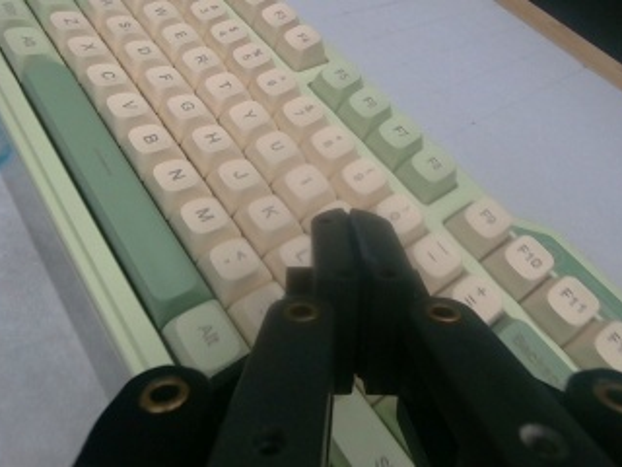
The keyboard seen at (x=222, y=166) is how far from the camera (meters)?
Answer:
0.147
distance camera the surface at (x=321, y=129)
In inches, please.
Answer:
6.5
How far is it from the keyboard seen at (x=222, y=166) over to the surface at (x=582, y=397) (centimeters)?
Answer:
12.1
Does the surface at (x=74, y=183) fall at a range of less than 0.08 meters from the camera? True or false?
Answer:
False
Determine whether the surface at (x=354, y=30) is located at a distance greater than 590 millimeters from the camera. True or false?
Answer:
False
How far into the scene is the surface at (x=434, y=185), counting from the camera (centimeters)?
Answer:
15.6
